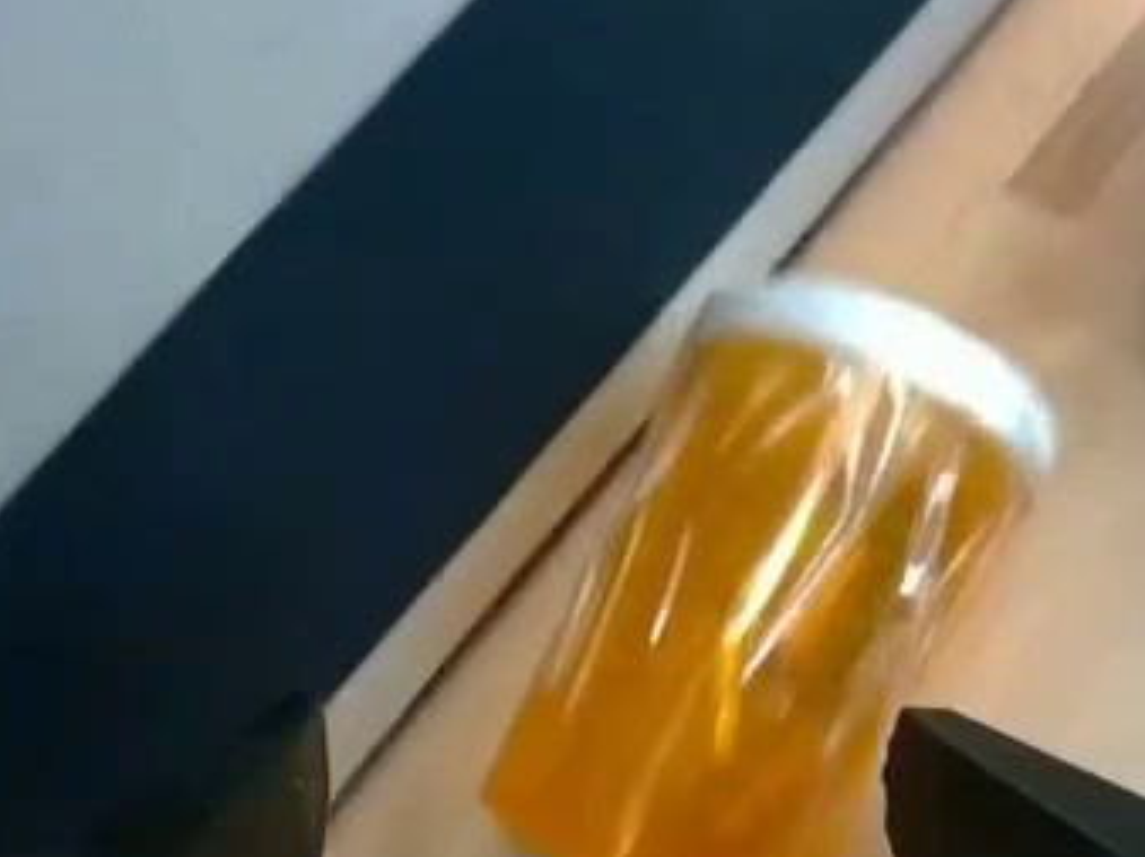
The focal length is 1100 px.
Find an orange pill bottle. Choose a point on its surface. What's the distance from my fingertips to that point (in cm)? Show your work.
Where the fingertips would meet: at (609, 743), depth ≈ 11.0 cm
Orange pill bottle: at (774, 624), depth ≈ 11.7 cm
Ahead = object depth - fingertip depth = 11.7 - 11.0 = 0.7 cm
Right of the fingertips ≈ 1.8 cm
Down from the fingertips ≈ -1.1 cm
Total distance = √(ahead² + right² + down²) = √(0.7² + 1.8² + (-1.1)²) = 2.2 cm
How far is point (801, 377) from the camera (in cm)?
11.9
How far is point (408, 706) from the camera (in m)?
0.169
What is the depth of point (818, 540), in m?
0.117
